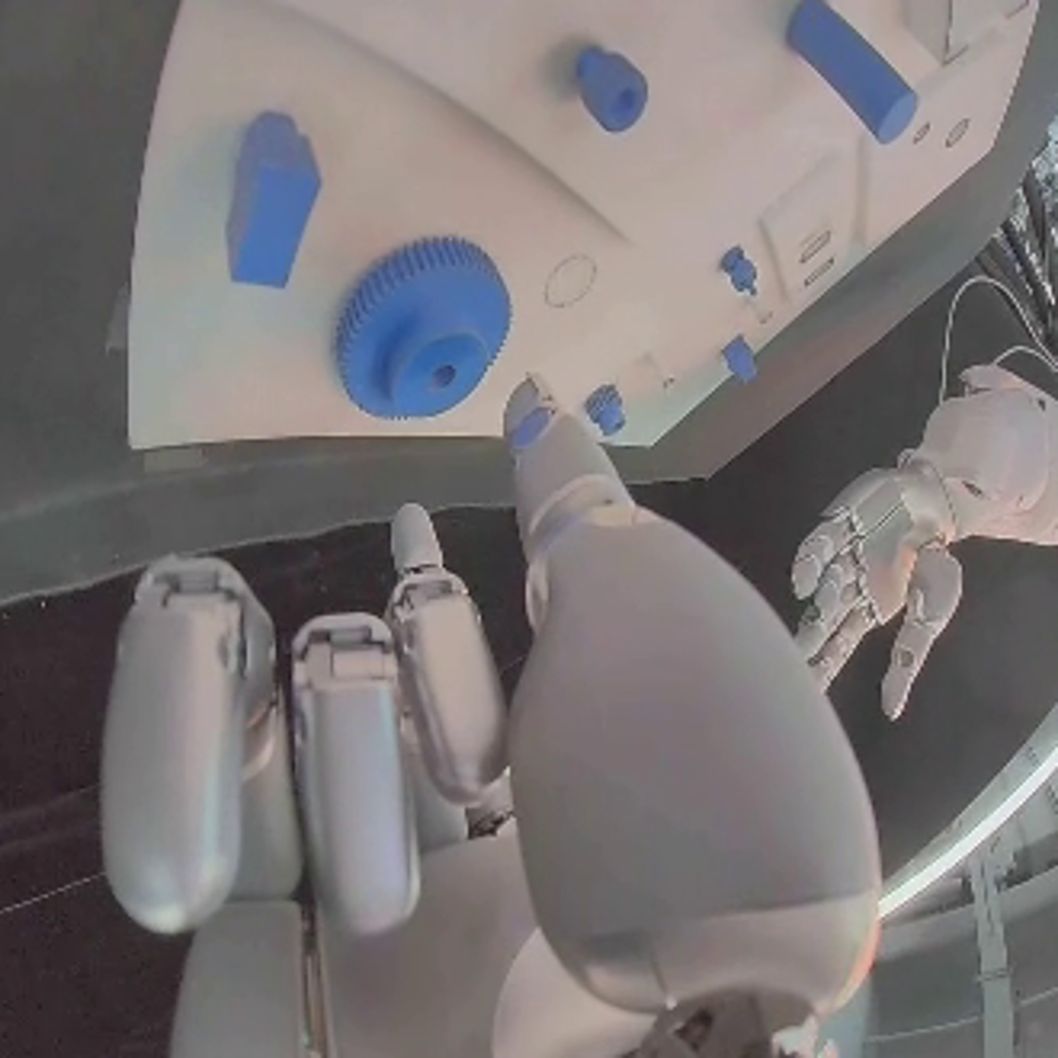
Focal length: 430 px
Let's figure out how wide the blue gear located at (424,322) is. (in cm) 5.6 cm
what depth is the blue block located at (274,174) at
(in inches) 2.1 in
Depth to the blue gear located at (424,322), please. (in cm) 11.8 cm
